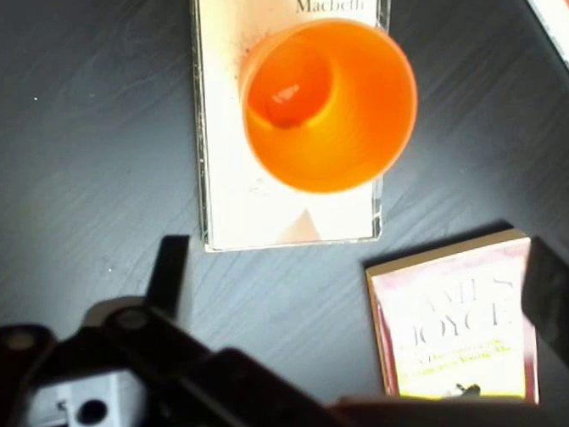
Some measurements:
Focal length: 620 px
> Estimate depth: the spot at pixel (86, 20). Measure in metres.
That's 0.322 metres.
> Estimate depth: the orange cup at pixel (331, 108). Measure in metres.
That's 0.348 metres.
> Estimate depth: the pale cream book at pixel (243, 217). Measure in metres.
That's 0.368 metres.
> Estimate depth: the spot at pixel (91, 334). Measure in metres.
That's 0.114 metres.
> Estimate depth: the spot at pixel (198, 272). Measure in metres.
That's 0.388 metres.
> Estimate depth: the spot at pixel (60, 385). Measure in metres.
That's 0.106 metres.
